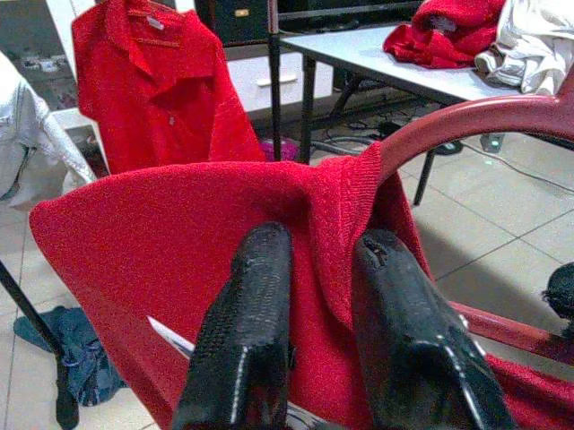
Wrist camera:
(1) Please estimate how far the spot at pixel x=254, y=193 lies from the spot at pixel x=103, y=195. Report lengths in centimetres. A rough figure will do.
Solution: 6 centimetres
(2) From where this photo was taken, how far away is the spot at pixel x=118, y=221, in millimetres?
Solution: 122 millimetres
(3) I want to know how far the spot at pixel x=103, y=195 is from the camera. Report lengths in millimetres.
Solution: 122 millimetres
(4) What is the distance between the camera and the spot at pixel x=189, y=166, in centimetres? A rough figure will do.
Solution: 11 centimetres
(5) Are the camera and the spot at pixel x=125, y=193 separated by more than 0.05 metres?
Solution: yes
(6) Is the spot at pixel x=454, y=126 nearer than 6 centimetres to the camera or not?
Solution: no
